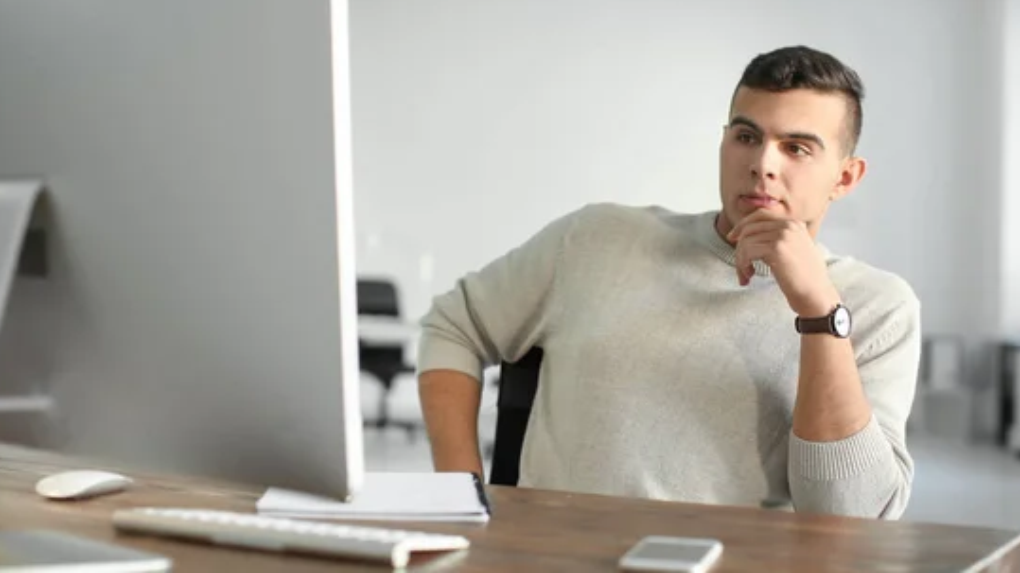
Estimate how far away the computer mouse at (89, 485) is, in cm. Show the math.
Endpoints: (34, 487), (133, 481)
Real size: about 9.2 cm
Size in pixels = sqrt((133 - 34)^2 + (487 - 481)^2) = 99 px
Focal length: about 1340 px
Distance = focal length * real size / size in pixels = 1340 * 9.2 / 99 = 124.5 cm
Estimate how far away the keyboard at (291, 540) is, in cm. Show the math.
Endpoints: (113, 516), (455, 551)
Real size: about 26.5 cm
Size in pixels = sqrt((455 - 113)^2 + (551 - 516)^2) = 344 px
Distance = focal length * real size / size in pixels = 1340 * 26.5 / 344 = 103.2 cm
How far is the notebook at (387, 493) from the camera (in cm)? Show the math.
Endpoints: (259, 497), (487, 496)
Real size: about 20.2 cm
Size in pixels = sqrt((487 - 259)^2 + (497 - 496)^2) = 228 px
Distance = focal length * real size / size in pixels = 1340 * 20.2 / 228 = 118.7 cm
